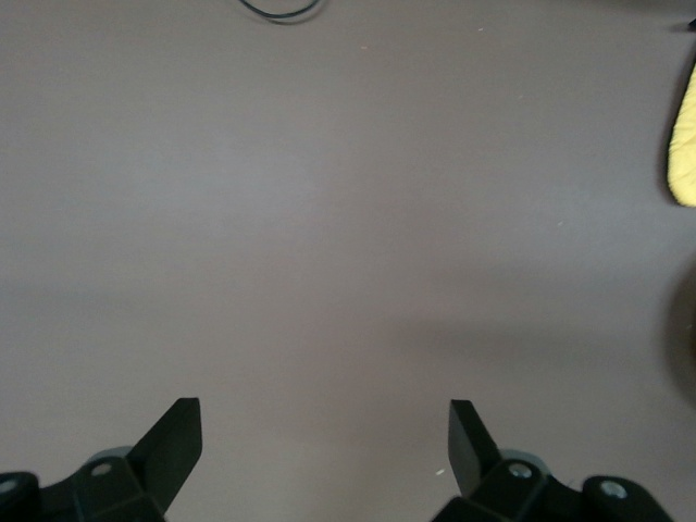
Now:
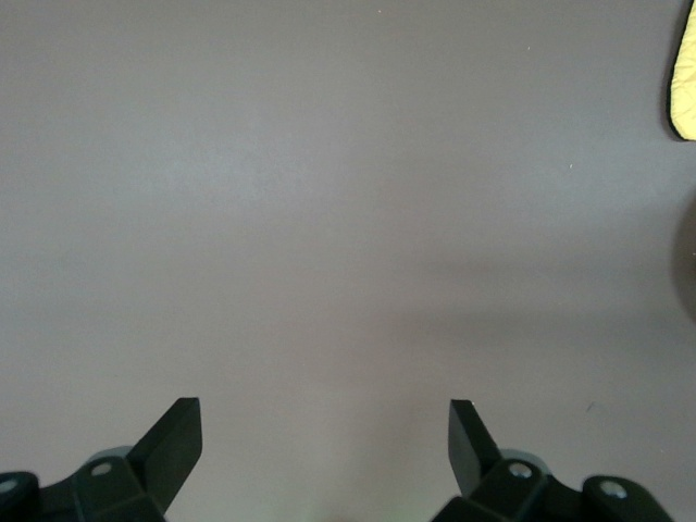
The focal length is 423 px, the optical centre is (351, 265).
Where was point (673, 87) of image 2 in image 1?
[672, 149]
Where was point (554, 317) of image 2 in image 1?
[533, 384]
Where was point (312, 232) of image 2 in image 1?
[278, 274]
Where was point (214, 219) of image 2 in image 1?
[175, 253]
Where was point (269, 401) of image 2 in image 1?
[220, 453]
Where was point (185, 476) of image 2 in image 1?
on the gripper
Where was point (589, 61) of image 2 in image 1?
[585, 115]
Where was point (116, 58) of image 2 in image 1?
[84, 76]
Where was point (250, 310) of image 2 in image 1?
[207, 353]
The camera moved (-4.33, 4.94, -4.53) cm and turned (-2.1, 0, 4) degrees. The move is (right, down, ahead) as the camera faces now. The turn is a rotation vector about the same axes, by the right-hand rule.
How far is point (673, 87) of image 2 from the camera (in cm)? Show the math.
Same point in image 1: (672, 149)
Lens distortion: small
Corrected for the turn = (672, 149) rotated by (2.1, 0, -4) degrees = (666, 110)
Shift in y = 110 - 87 = 23 px
Pixels from centre = 110 - 265 = -155 px
Depth = (focal length × move down - pixels from centre × move ahead) / shift = (423 × 4.94 - (-155) × (-4.53)) / 23 = (2089.62 - 702.15) / 23 = 1387.47 / 23 = 60.3 cm
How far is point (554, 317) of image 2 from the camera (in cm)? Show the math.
Same point in image 1: (533, 384)
Lens distortion: small
Corrected for the turn = (533, 384) rotated by (2.1, 0, -4) degrees = (539, 355)
Shift in y = 355 - 317 = 38 px
Pixels from centre = 355 - 265 = 90 px
Depth = (focal length × move down - pixels from centre × move ahead) / shift = (423 × 4.94 - 90 × (-4.53)) / 38 = (2089.62 - (-407.7)) / 38 = 2497.32 / 38 = 65.7 cm
